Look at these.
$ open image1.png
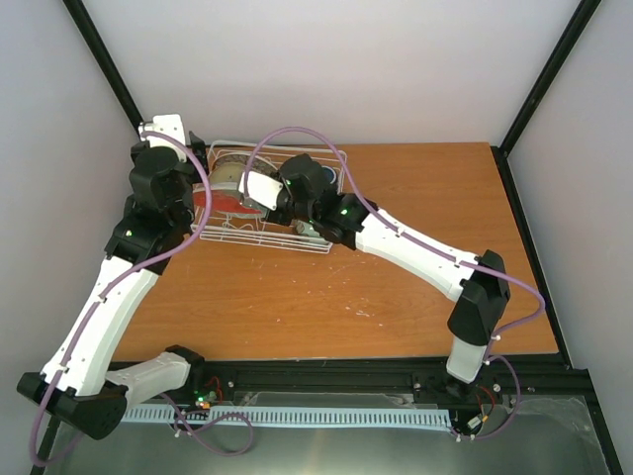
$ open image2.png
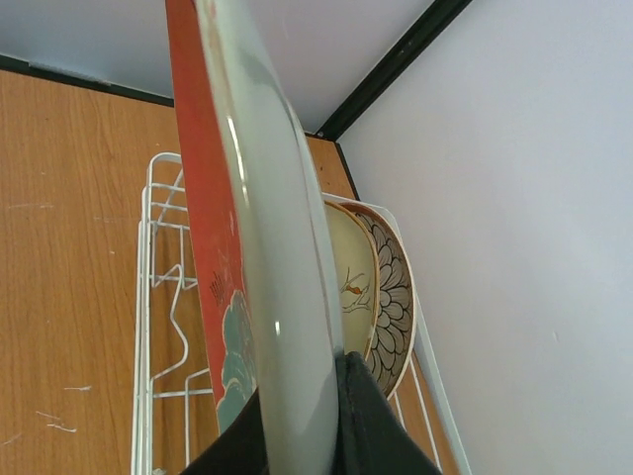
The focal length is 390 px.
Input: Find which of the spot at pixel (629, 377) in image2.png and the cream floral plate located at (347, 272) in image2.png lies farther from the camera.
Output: spot at pixel (629, 377) in image2.png
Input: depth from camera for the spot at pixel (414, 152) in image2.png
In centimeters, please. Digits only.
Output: 62
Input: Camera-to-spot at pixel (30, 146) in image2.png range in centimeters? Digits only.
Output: 39
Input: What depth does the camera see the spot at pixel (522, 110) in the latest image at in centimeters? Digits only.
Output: 49
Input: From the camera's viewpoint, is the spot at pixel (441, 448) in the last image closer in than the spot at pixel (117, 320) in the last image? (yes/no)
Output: No.
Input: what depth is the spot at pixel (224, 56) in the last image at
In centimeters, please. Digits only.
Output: 7
